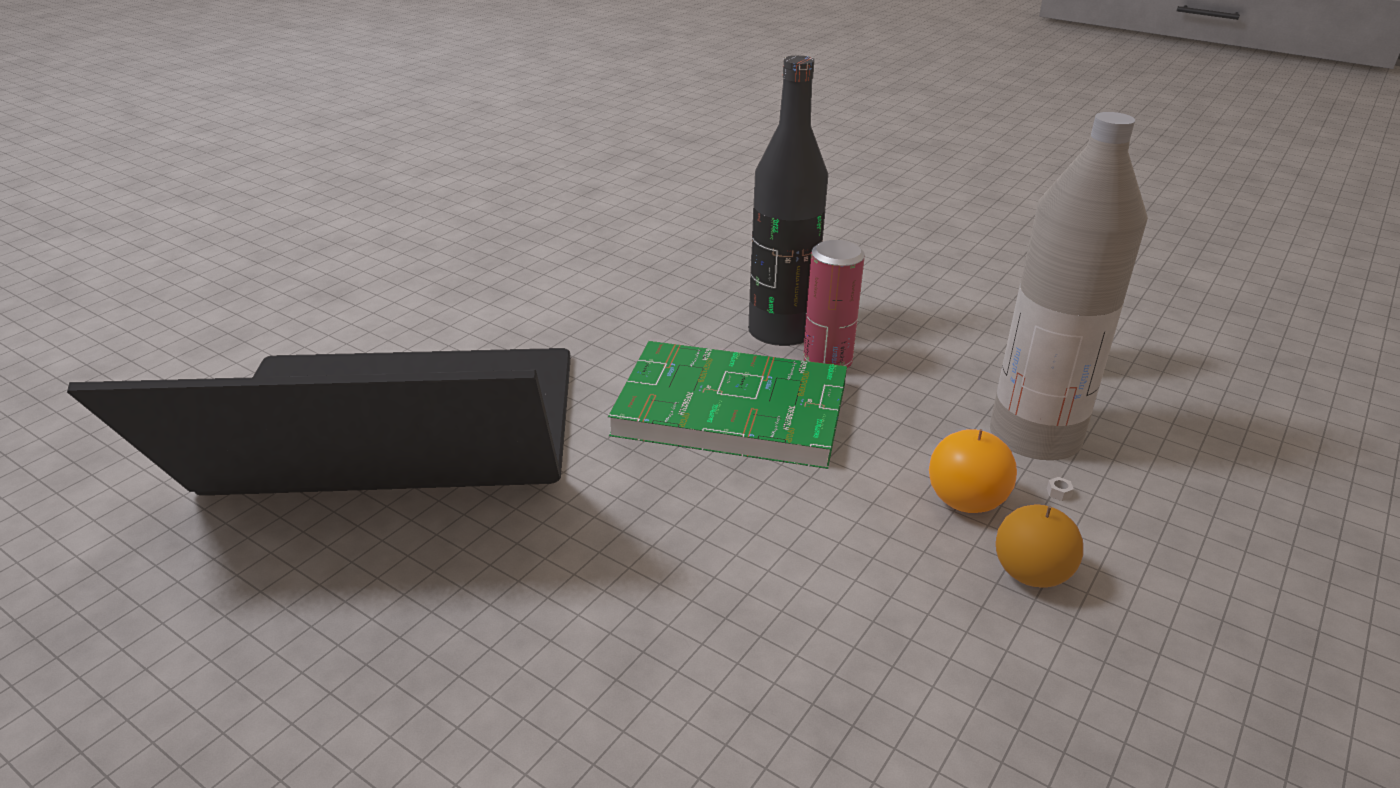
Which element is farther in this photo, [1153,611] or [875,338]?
[875,338]

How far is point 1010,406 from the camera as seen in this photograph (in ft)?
2.982

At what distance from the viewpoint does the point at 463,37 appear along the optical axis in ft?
7.071

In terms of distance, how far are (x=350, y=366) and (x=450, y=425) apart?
0.313 m

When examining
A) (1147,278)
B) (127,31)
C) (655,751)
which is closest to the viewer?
(655,751)

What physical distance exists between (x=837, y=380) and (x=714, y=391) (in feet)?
0.413

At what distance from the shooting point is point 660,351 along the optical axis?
1025mm

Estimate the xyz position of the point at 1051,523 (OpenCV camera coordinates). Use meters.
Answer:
(0.271, 0.100, 0.751)

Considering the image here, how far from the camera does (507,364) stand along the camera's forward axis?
3.353 feet

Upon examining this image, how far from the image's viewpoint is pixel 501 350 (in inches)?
41.14

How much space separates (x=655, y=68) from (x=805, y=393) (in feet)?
4.000

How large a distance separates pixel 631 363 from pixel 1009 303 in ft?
1.529

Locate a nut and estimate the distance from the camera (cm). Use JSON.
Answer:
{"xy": [1060, 488], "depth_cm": 87.9}

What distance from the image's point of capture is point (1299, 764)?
0.646m

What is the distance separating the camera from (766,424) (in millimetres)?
918

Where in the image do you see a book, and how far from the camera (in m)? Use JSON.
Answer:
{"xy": [731, 403], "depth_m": 0.947}

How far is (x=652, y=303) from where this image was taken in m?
1.159

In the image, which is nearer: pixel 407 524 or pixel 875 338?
pixel 407 524

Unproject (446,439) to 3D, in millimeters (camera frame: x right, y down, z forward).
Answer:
(-203, 36, 782)
